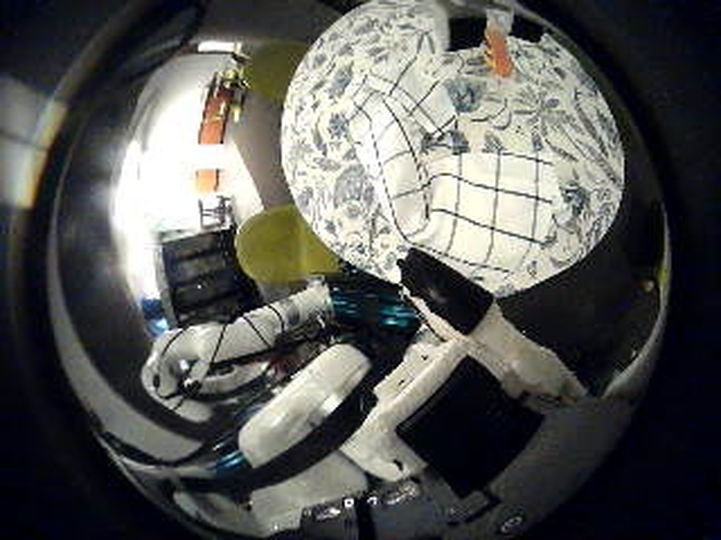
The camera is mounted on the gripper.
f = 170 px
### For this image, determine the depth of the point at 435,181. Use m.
about 0.206 meters

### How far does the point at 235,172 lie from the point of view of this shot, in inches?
about 110.1 inches

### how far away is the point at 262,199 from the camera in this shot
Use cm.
about 222.5 centimeters

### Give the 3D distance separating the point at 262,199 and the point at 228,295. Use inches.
about 86.0 inches

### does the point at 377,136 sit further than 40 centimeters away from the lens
no

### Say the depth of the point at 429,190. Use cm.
about 22.8 centimeters

